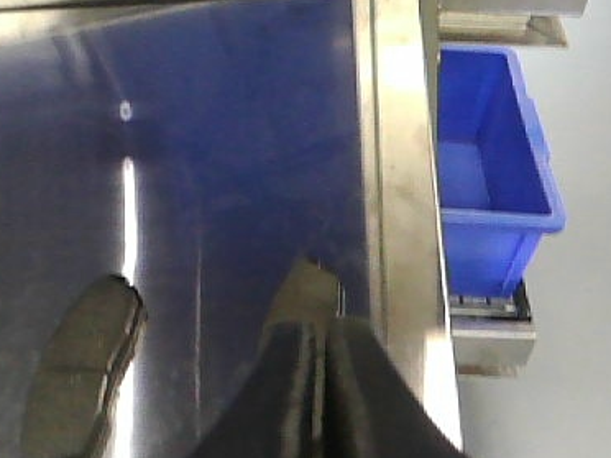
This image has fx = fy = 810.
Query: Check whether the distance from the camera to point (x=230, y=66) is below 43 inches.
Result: Yes
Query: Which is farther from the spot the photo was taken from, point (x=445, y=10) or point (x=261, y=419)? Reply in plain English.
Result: Point (x=445, y=10).
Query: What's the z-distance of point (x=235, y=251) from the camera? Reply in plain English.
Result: It's about 16.7 inches away.
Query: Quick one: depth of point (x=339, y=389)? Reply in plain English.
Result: It's 4.0 inches away.
